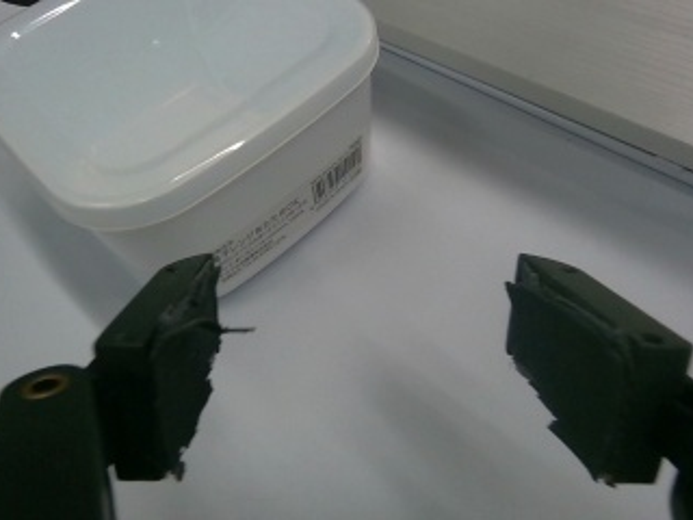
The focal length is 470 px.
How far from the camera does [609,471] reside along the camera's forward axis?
7.4 centimetres

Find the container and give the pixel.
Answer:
[180, 111]

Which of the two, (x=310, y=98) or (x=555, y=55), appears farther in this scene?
(x=555, y=55)

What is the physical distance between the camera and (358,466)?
0.14m

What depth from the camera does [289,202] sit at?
15.5 cm

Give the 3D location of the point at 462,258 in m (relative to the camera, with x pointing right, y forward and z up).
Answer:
(0.042, 0.174, 0.000)

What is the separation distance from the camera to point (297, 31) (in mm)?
149

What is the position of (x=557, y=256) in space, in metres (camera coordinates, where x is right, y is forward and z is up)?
(0.075, 0.171, 0.001)

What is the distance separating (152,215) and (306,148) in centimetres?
5.3

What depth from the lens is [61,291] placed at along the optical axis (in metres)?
0.18

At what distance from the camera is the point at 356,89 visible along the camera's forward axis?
146mm

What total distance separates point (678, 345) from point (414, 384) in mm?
91

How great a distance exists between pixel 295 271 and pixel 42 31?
0.390 ft

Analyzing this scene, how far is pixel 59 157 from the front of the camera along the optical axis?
0.386 ft

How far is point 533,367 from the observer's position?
0.09m

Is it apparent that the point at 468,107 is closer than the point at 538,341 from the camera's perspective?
No

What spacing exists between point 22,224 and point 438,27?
0.21 meters

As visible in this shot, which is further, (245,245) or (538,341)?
(245,245)
